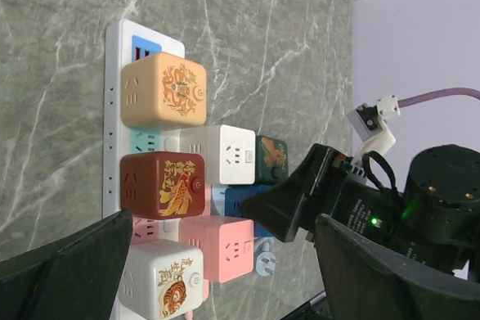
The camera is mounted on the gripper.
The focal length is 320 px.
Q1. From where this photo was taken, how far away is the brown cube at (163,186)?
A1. 26.0 centimetres

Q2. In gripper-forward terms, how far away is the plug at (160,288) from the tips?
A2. 1.6 centimetres

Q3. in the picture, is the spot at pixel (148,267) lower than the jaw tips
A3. Yes

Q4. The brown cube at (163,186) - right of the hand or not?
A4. No

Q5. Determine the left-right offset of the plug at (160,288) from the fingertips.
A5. Left 5.5 centimetres

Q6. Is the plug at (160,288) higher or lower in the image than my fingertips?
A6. Lower

